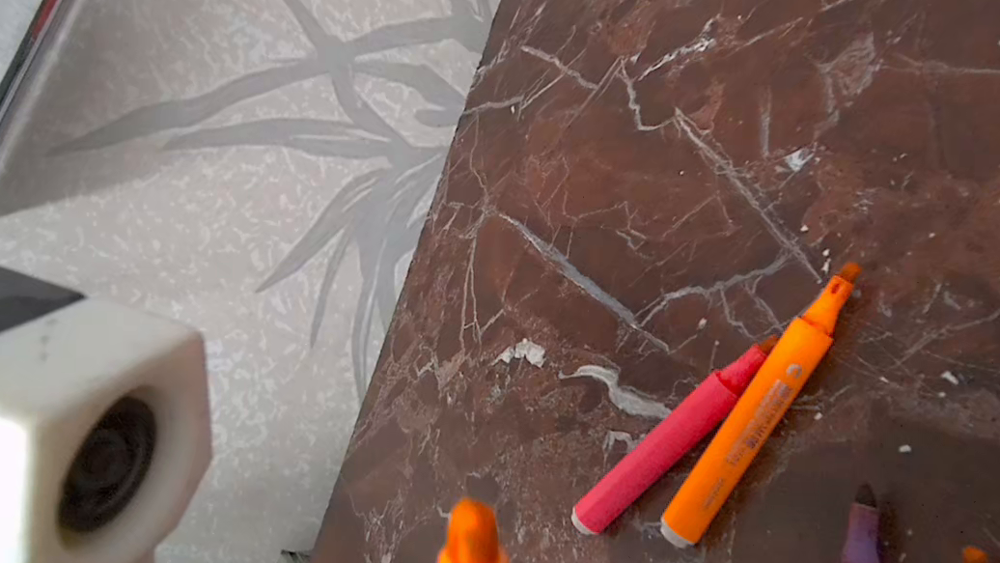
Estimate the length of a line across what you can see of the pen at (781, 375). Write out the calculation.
True size ≈ 12.3 cm
Endpoints: (671, 541), (856, 265)
Apparent size = sqrt((856 - 671)^2 + (541 - 265)^2) = 332 px
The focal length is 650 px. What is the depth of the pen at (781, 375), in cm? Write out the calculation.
Depth = focal length * true size / apparent size = 650 * 12.3 / 332 = 24.1 cm
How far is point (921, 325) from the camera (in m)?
0.22
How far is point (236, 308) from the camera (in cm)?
60.5
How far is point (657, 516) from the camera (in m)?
0.29
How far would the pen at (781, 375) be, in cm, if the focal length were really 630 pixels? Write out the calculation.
Depth = focal length * true size / apparent size = 630 * 12.3 / 332 = 23.3 cm
